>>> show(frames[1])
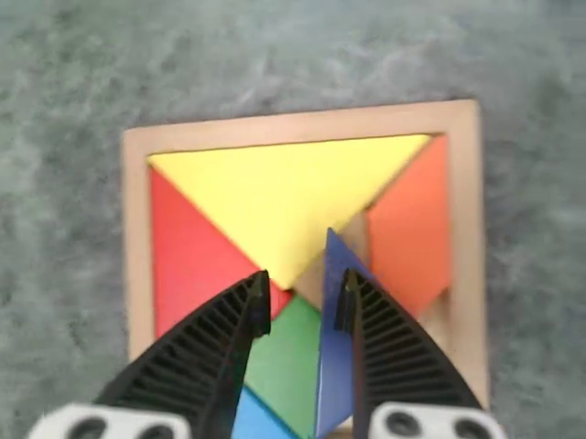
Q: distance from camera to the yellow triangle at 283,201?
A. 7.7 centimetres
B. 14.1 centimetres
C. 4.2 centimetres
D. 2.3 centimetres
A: B
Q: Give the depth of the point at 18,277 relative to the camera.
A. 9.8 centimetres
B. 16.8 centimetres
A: B
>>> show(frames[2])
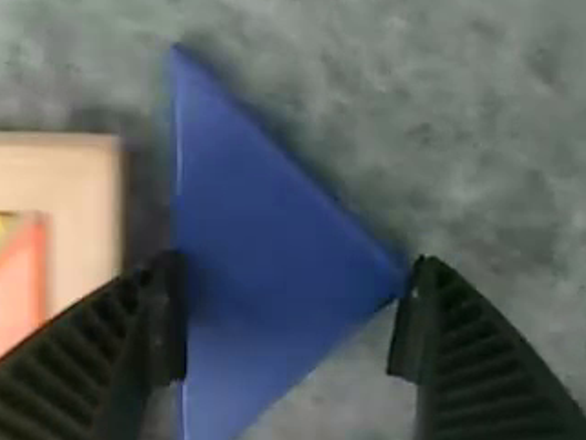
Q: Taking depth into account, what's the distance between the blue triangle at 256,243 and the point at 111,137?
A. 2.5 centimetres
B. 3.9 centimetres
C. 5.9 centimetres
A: A
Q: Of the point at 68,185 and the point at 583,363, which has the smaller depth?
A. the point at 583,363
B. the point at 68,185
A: B
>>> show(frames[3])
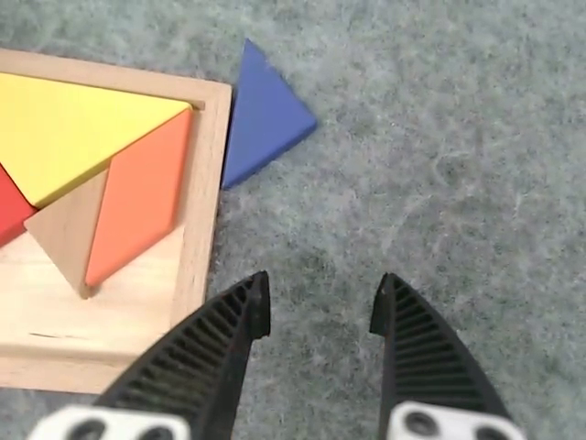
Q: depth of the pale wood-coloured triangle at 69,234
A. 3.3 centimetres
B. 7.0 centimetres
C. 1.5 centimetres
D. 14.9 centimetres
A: D
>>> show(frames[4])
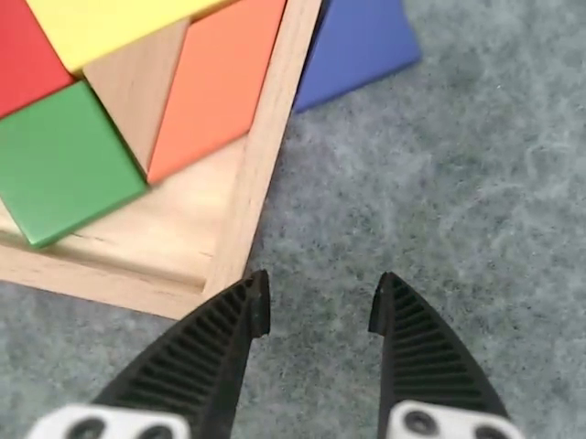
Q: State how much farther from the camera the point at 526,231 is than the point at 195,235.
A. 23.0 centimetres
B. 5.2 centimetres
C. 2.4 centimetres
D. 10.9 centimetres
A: C
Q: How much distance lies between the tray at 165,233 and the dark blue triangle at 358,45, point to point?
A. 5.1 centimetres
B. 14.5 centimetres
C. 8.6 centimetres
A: C
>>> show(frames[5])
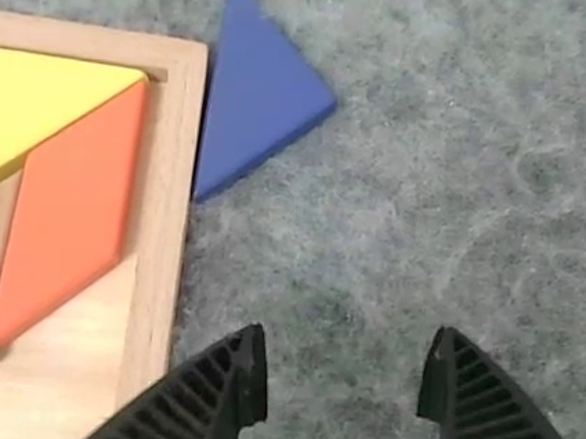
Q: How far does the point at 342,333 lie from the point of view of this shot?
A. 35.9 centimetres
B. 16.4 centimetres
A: B
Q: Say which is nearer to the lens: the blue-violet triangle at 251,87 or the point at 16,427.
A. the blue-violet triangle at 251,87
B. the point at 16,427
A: B
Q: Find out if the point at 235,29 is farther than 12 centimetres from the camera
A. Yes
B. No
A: A
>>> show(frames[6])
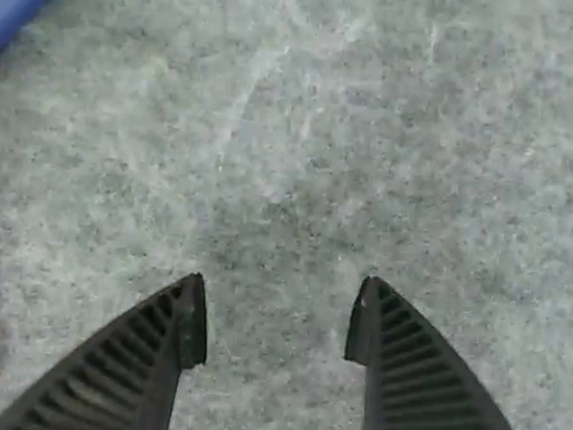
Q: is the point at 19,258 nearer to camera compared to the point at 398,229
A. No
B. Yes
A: B
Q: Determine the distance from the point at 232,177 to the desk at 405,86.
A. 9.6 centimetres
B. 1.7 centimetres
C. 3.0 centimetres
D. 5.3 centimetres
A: D
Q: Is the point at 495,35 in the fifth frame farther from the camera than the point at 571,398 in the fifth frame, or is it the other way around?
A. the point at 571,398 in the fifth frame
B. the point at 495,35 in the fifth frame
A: B
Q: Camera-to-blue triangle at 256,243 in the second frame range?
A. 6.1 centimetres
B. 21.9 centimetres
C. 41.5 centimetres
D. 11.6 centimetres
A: D
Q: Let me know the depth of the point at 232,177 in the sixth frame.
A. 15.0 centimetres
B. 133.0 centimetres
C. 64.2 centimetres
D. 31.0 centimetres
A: A
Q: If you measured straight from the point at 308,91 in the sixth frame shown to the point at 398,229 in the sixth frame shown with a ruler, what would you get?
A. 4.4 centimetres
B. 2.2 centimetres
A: A
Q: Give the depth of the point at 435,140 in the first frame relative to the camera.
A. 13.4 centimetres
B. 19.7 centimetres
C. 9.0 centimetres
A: A
